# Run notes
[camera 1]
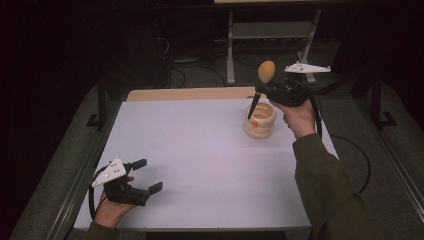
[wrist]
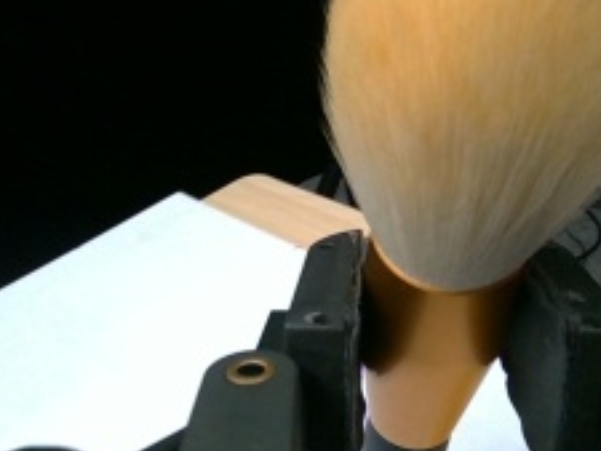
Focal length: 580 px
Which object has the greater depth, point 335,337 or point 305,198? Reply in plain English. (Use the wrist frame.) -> Of point 335,337 and point 305,198, the more distant from the viewpoint is point 305,198.
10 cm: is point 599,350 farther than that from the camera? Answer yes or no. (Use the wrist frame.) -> No.
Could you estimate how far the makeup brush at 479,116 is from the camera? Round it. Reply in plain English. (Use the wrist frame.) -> Along the camera's viewing axis, the makeup brush at 479,116 is 6 cm out.
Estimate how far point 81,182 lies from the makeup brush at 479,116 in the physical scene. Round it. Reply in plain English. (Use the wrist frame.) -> The direct distance between the makeup brush at 479,116 and point 81,182 works out to 101 cm.
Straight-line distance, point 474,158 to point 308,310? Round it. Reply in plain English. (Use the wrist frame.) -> Measured in 3D, the distance from point 474,158 to point 308,310 is 3 cm.
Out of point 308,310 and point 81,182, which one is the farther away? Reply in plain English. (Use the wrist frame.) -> Of point 308,310 and point 81,182, the camera is farther from point 81,182.
